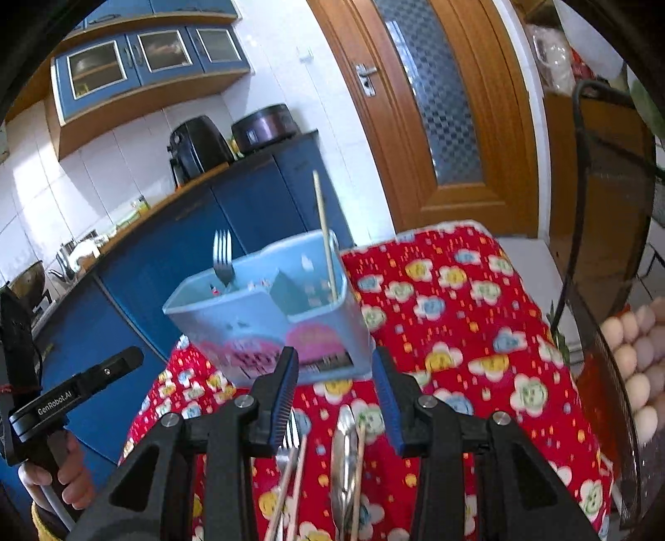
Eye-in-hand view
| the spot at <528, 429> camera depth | 132 millimeters |
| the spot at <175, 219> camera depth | 624 millimeters |
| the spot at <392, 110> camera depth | 982 millimeters |
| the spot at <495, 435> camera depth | 54 millimeters |
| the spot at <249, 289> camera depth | 186 millimeters |
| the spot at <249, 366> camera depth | 250 millimeters |
